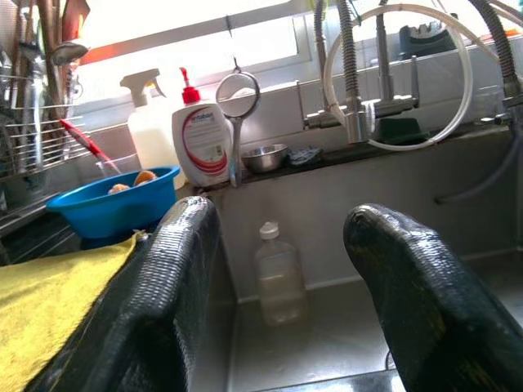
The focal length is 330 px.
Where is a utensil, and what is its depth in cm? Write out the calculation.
Position in the image: (262, 159)
Endpoints: (244, 164), (288, 153)
Apparent size = √((288 - 244)² + (164 - 153)²) = 45 px
Real size ≈ 7.5 cm
Depth = focal length · real size / apparent size = 330 · 7.5 / 45 = 55.0 cm
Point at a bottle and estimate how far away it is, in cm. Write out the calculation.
Position in the image: (282, 293)
Endpoints: (257, 276), (300, 268)
Apparent size = √((300 - 257)² + (276 - 268)²) = 44 px
Real size ≈ 7.1 cm
Depth = focal length · real size / apparent size = 330 · 7.1 / 44 = 53.2 cm
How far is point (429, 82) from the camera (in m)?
0.545
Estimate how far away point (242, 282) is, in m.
0.592
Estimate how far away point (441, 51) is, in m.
0.571
